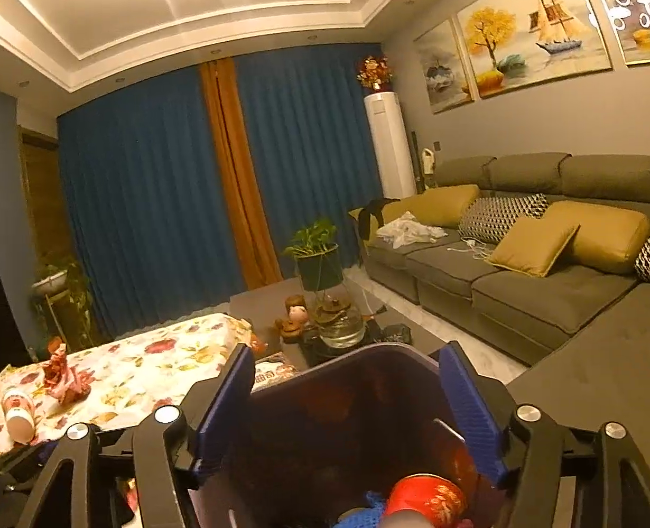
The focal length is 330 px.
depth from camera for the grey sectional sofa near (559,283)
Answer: Looks like 1.11 meters.
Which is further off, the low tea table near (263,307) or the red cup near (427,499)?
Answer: The more distant is the low tea table.
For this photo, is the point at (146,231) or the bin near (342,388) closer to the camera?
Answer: It's the bin near (342,388).
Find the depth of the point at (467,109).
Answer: I'd estimate 2.30 meters.
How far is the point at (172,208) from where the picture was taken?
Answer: The point at (172,208) sits about 2.89 meters away.
